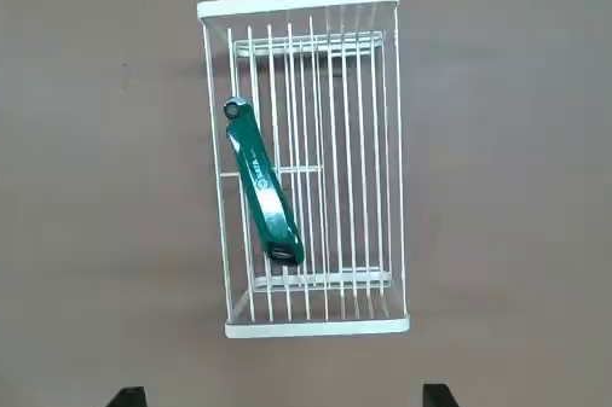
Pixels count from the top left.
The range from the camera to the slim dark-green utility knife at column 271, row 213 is 0.434 meters.
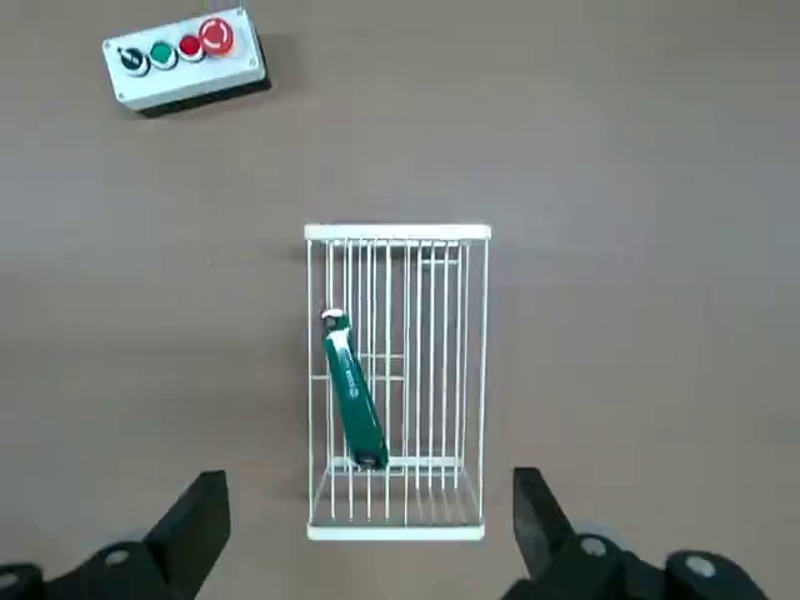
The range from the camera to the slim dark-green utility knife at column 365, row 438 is 0.473 meters.
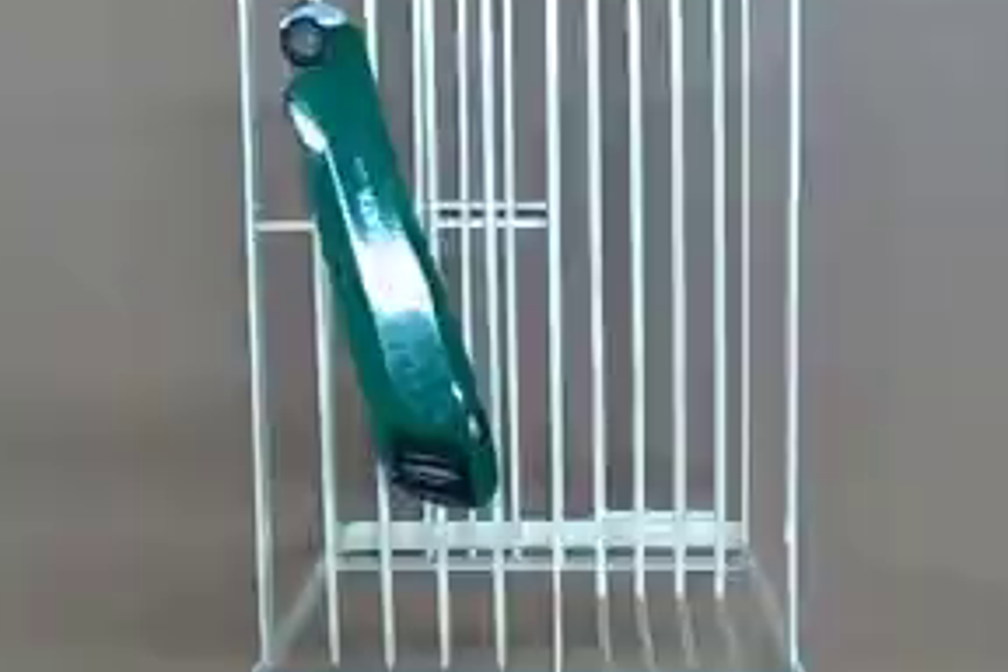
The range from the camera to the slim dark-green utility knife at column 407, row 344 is 0.422 meters.
